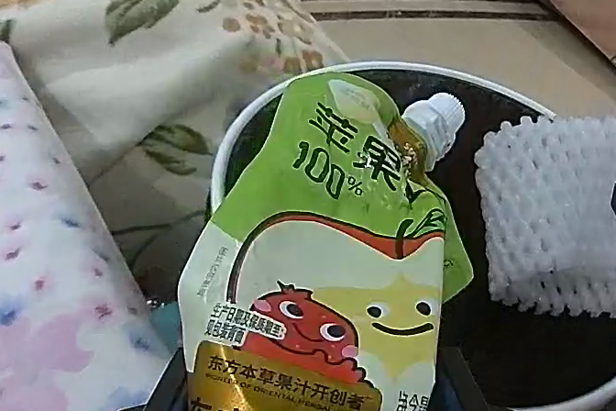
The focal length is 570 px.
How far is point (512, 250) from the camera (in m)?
0.178
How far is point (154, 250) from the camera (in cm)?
47.6
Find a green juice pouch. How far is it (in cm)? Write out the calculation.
Position in the image: (323, 294)
Edge pixels: (192, 249), (439, 329)
Size in the image = √((439 − 192)² + (329 − 249)²) = 260 px
Physical size ≈ 5.1 cm
Distance = focal length × physical size / size in the image = 570 × 5.1 / 260 = 11.2 cm
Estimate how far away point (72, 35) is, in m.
0.382
